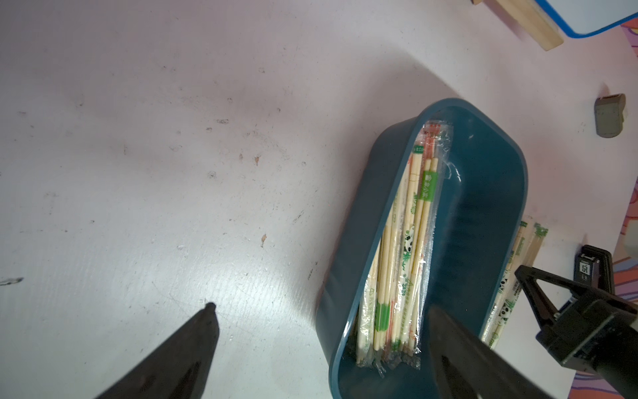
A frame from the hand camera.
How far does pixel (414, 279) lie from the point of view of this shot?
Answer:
~9.2 inches
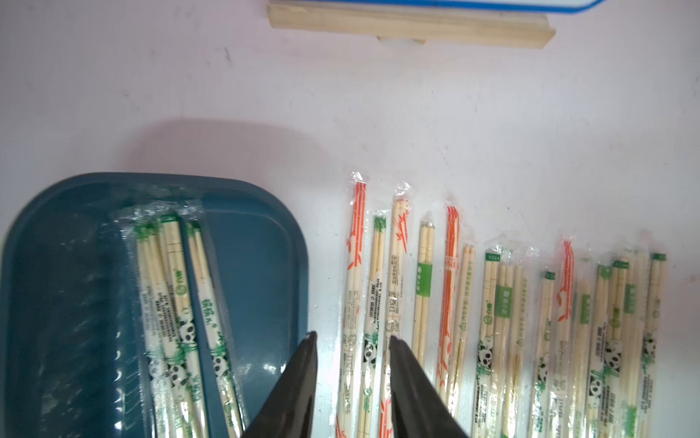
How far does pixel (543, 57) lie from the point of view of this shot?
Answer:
~9.3 inches
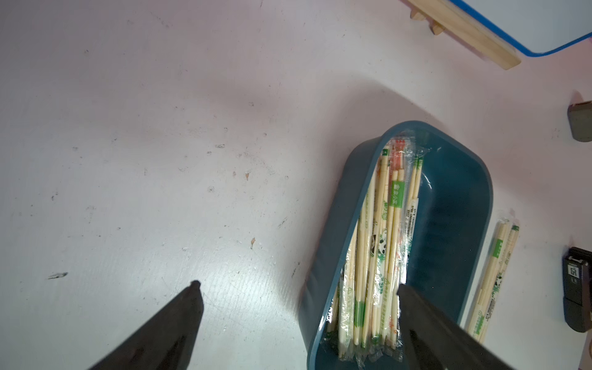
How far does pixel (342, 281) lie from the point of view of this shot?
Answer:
~8.8 inches
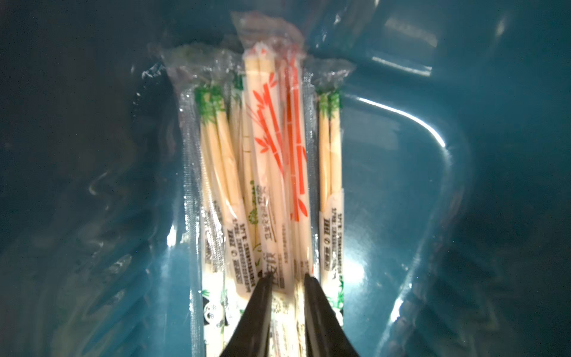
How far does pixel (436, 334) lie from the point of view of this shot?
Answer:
~3.8 inches
